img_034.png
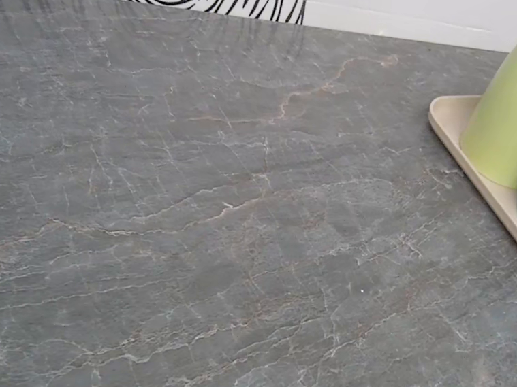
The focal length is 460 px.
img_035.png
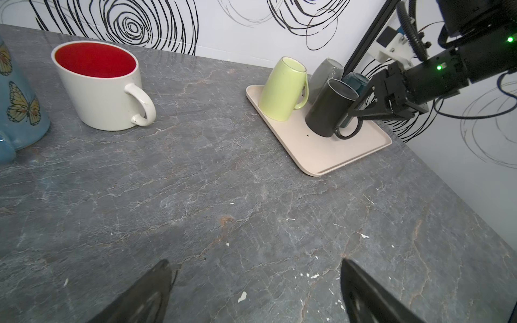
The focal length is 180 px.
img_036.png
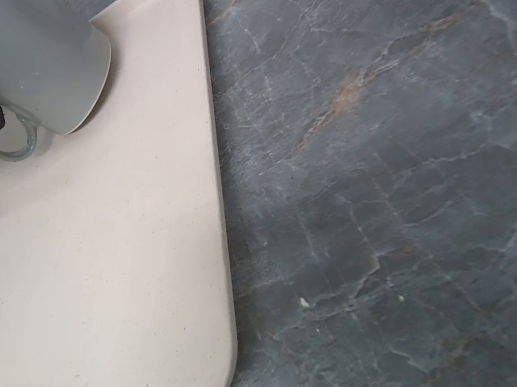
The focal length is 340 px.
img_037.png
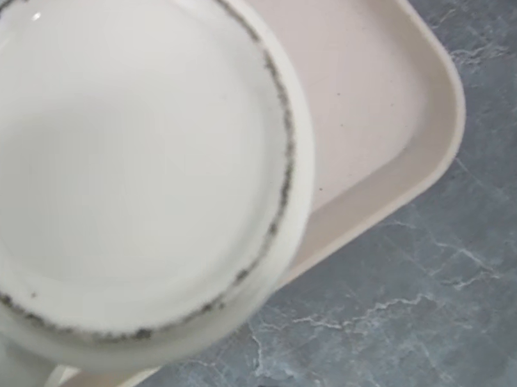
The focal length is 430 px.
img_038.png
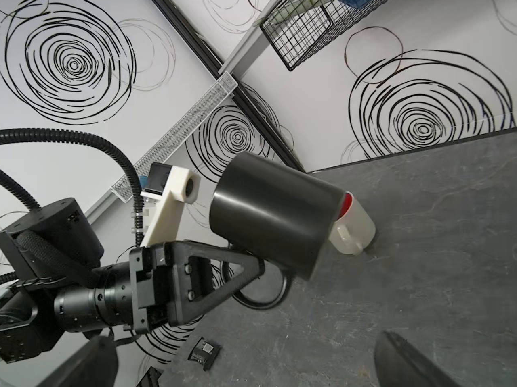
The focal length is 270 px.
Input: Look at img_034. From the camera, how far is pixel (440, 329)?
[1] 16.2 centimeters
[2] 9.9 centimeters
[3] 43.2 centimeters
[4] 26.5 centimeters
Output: 4
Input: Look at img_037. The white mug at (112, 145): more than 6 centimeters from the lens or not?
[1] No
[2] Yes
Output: 2
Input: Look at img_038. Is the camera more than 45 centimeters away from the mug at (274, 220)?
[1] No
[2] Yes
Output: 1
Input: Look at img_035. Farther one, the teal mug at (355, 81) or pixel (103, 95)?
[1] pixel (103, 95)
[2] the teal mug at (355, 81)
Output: 2
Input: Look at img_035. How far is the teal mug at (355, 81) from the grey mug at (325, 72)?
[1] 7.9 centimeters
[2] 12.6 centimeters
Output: 1
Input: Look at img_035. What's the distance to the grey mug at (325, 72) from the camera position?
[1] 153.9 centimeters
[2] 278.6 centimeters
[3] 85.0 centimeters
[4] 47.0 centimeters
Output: 4
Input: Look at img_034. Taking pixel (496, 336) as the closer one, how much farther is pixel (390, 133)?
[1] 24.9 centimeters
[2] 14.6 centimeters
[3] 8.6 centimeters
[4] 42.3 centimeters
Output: 2
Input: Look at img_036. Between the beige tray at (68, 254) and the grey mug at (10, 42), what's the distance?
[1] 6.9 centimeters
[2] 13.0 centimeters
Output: 2
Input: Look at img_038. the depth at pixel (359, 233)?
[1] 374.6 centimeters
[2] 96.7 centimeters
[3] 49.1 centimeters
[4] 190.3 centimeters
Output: 3
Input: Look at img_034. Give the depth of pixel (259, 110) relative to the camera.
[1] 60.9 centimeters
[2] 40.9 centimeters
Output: 2
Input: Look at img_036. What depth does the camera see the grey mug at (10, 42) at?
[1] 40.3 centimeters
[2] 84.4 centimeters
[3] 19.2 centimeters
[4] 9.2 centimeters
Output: 3
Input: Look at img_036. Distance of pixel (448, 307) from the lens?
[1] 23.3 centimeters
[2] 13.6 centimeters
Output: 2
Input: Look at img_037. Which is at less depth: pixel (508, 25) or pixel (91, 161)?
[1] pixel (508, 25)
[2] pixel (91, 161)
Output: 2
